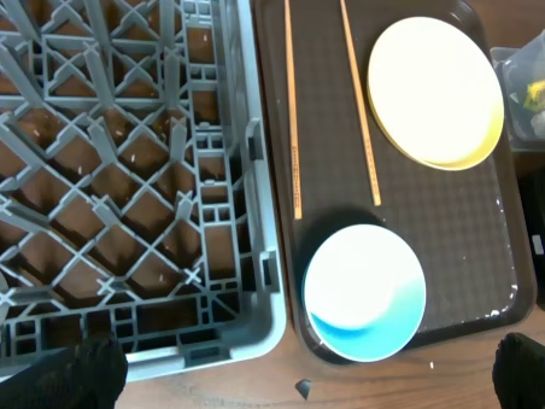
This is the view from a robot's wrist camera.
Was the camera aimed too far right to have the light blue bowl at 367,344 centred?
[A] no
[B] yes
A
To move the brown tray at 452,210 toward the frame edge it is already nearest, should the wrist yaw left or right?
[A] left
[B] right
A
